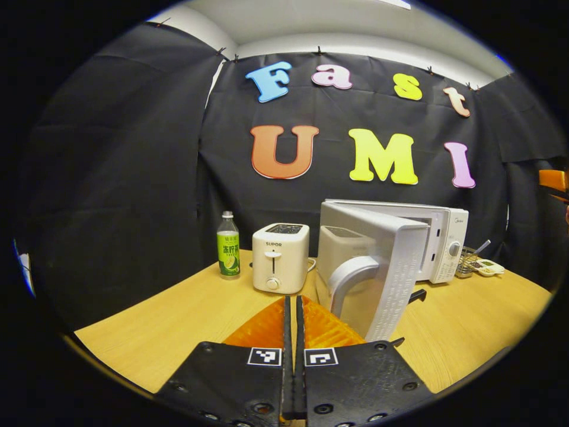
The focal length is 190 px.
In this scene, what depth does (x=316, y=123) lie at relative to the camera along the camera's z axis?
0.783 meters

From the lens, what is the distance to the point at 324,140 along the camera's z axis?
30.70 inches

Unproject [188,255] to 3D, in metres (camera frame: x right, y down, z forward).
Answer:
(-0.455, 0.222, 0.794)

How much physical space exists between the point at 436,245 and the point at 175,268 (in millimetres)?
978

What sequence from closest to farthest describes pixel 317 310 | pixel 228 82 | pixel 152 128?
pixel 317 310, pixel 152 128, pixel 228 82

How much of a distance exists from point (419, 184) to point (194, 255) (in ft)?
3.709

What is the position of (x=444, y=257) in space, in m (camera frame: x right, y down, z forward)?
(0.419, 0.130, 0.354)

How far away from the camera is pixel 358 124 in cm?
75.8

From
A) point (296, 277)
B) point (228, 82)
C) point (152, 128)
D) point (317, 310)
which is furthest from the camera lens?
point (228, 82)

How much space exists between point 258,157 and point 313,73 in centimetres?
64.8

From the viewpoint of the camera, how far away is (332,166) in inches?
30.58

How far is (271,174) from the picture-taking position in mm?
802

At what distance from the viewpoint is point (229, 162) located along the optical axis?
0.821m

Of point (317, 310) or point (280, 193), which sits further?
point (280, 193)

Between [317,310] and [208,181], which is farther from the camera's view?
[208,181]

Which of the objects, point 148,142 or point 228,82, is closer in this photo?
point 148,142

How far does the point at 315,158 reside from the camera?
2.573ft

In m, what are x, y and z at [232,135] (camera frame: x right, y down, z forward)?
(-0.256, -0.424, 0.821)

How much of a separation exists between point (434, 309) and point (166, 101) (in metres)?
1.240

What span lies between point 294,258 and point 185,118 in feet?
2.790

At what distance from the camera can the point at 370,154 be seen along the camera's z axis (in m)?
0.754

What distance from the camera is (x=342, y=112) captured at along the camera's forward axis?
2.508ft

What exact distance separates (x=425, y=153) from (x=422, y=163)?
0.071 metres
